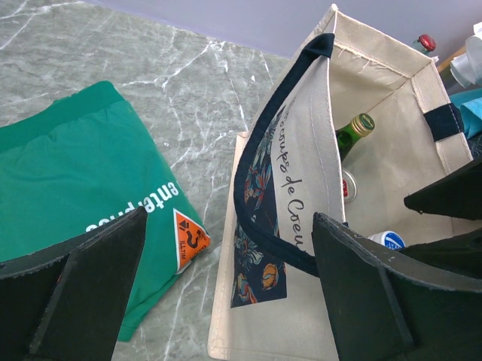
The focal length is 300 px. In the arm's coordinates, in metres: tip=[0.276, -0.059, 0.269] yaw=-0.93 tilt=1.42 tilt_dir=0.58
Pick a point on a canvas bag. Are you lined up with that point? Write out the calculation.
Canvas bag: at (347, 74)
Spot straight below the gripper: (154, 288)
Error right in the picture ≈ 0.167 m
Error up in the picture ≈ 0.239 m
Picture right, in the arm's axes = (cos(yaw), sin(yaw)) = (cos(-0.93), sin(-0.93)) = (0.598, -0.802)
Picture up, in the arm's axes = (-sin(yaw), cos(yaw)) = (0.802, 0.598)
Move = error right * picture right + error up * picture up = 0.167 * (0.598, -0.802) + 0.239 * (0.802, 0.598) = (0.292, 0.009) m
New position = tip + move = (0.276, -0.059) + (0.292, 0.009) = (0.568, -0.050) m
Distance to move = sqrt(0.292^2 + 0.009^2) = 0.292 m
Lined up (within 0.02 m)? 0.292 >= 0.02, so no
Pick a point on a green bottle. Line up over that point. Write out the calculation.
Green bottle: at (360, 127)
Spot straight below the gripper: (154, 288)
Error right in the picture ≈ 0.196 m
Error up in the picture ≈ 0.184 m
Picture right, in the arm's axes = (cos(yaw), sin(yaw)) = (cos(-0.93), sin(-0.93)) = (0.598, -0.802)
Picture up, in the arm's axes = (-sin(yaw), cos(yaw)) = (0.802, 0.598)
Move = error right * picture right + error up * picture up = 0.196 * (0.598, -0.802) + 0.184 * (0.802, 0.598) = (0.265, -0.047) m
New position = tip + move = (0.276, -0.059) + (0.265, -0.047) = (0.541, -0.106) m
Distance to move = sqrt(0.265^2 + (-0.047)^2) = 0.269 m
Already lined up (within 0.02 m)? 0.269 >= 0.02, so no
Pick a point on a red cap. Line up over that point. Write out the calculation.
Red cap: at (425, 40)
Spot straight below the gripper: (154, 288)
Error right in the picture ≈ 0.292 m
Error up in the picture ≈ 0.328 m
Picture right, in the arm's axes = (cos(yaw), sin(yaw)) = (cos(-0.93), sin(-0.93)) = (0.598, -0.802)
Picture up, in the arm's axes = (-sin(yaw), cos(yaw)) = (0.802, 0.598)
Move = error right * picture right + error up * picture up = 0.292 * (0.598, -0.802) + 0.328 * (0.802, 0.598) = (0.438, -0.038) m
New position = tip + move = (0.276, -0.059) + (0.438, -0.038) = (0.714, -0.097) m
Distance to move = sqrt(0.438^2 + (-0.038)^2) = 0.440 m
Already lined up (within 0.02 m)? 0.440 >= 0.02, so no
